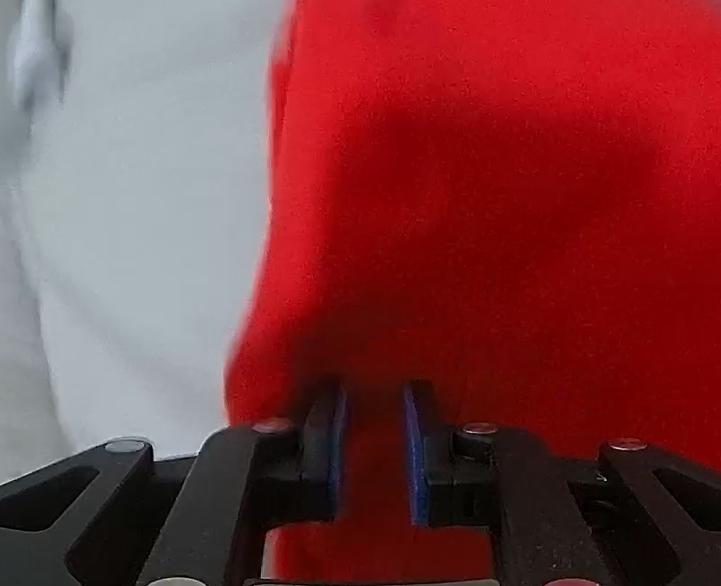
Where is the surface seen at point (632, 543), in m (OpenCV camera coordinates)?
(0.035, 0.033, 0.079)

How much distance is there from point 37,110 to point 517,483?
0.32m

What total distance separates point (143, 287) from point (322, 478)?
0.549 ft

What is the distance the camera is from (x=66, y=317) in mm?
262

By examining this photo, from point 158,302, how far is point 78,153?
0.318ft

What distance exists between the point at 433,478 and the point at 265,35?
0.22m

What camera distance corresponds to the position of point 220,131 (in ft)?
0.84

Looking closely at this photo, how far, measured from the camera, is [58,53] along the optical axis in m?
0.32

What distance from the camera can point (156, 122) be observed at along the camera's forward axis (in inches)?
10.54

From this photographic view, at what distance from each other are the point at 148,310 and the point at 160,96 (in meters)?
0.10

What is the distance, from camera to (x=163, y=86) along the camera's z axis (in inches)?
10.79

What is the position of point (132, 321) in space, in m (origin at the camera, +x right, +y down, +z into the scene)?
(-0.085, 0.011, 0.241)

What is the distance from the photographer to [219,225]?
0.787 feet

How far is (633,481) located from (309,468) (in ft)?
0.15

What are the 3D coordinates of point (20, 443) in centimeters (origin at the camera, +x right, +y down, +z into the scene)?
(-15.0, 6.8, 26.7)

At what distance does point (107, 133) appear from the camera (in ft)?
0.91

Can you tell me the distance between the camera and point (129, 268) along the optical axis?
0.25 m

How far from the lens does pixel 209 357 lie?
22.4 centimetres
